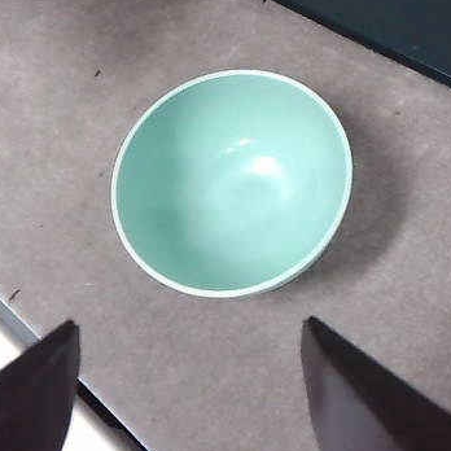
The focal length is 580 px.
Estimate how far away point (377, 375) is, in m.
0.095
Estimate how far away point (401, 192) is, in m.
0.313
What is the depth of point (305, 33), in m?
0.366
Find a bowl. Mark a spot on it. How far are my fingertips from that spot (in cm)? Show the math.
Where the fingertips would meet: pixel (192, 338), depth ≈ 12.3 cm
Bowl: pixel (232, 182), depth ≈ 33.7 cm
Forward = object depth - fingertip depth = 33.7 - 12.3 = 21.4 cm
Right of the fingertips ≈ 2.5 cm
Down from the fingertips ≈ -3.9 cm
Total distance = sqrt(forward^2 + right^2 + down^2) = sqrt(21.4^2 + 2.5^2 + (-3.9)^2) = 21.9 cm
